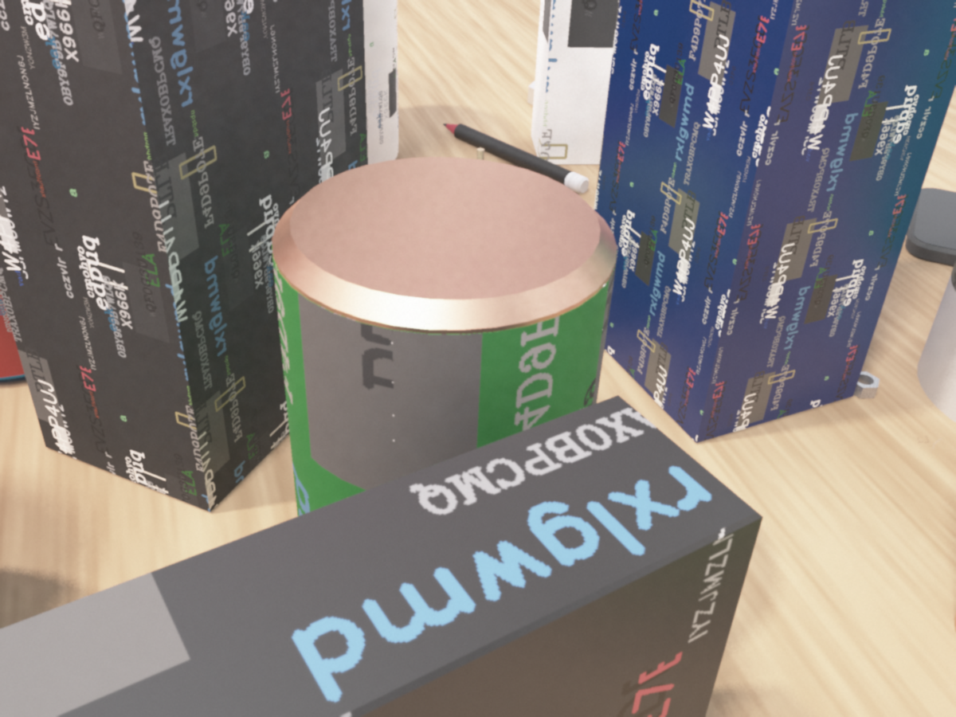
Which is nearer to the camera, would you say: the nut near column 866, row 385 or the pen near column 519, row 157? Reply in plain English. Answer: Of the nut near column 866, row 385 and the pen near column 519, row 157, nearest the camera position is the nut.
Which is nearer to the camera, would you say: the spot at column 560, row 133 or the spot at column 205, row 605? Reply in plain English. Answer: Of the spot at column 560, row 133 and the spot at column 205, row 605, nearest the camera position is the spot at column 205, row 605.
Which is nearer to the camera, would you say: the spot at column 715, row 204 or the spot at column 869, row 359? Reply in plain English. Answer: Of the spot at column 715, row 204 and the spot at column 869, row 359, nearest the camera position is the spot at column 715, row 204.
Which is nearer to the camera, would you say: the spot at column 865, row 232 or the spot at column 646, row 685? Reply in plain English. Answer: Of the spot at column 865, row 232 and the spot at column 646, row 685, nearest the camera position is the spot at column 646, row 685.
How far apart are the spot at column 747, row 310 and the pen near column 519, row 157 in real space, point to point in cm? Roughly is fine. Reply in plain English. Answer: The pen near column 519, row 157 lies at a distance from the spot at column 747, row 310 of about 23 cm.
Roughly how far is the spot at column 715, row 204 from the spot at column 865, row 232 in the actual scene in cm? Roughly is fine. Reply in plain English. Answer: The actual distance between the spot at column 715, row 204 and the spot at column 865, row 232 is close to 5 cm.
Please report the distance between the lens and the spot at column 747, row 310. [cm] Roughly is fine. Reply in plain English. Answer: The spot at column 747, row 310 appears at a camera distance of 29 cm.
